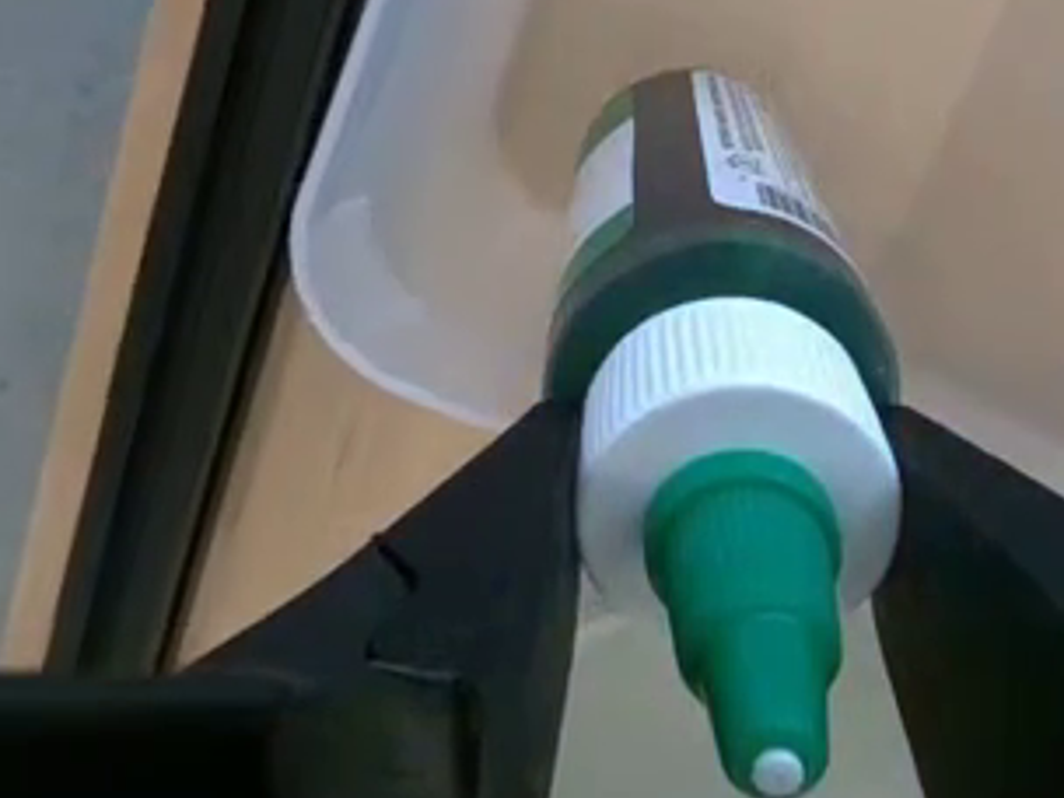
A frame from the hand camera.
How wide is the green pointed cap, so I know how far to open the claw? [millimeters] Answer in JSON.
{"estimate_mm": 11}
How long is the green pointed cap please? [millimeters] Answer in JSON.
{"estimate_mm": 23}
